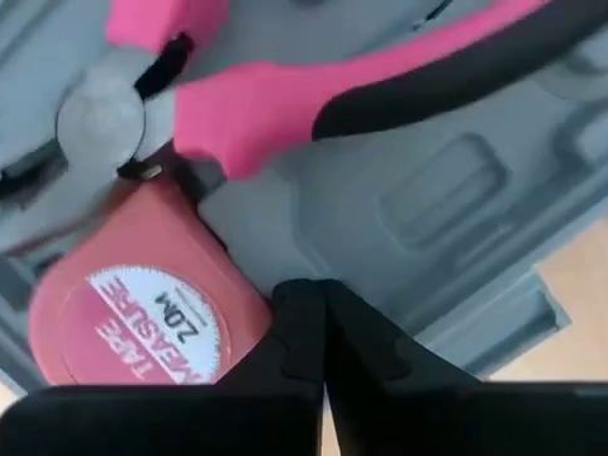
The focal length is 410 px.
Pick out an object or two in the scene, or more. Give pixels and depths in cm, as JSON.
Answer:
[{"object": "tape measure", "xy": [136, 310], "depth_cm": 9.4}]

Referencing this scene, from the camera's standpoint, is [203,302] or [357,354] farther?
[203,302]

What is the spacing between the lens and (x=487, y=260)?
105mm

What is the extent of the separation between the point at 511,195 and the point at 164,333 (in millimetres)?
91

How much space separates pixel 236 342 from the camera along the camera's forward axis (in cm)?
9.5

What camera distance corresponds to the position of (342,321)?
0.082 meters

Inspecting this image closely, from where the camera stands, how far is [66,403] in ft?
0.108

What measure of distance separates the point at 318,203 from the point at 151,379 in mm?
59

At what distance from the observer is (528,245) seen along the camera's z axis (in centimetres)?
10.2

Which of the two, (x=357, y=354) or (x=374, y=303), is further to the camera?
(x=374, y=303)

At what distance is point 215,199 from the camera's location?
0.100 meters

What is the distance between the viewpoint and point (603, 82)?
0.318 feet

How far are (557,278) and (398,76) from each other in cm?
8.3

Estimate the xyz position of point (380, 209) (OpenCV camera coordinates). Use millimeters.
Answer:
(19, -5, 106)

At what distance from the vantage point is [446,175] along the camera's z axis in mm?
103

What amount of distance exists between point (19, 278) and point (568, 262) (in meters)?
0.153

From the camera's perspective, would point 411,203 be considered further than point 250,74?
Yes

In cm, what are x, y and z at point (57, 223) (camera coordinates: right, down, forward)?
(-5.5, -0.1, 8.8)
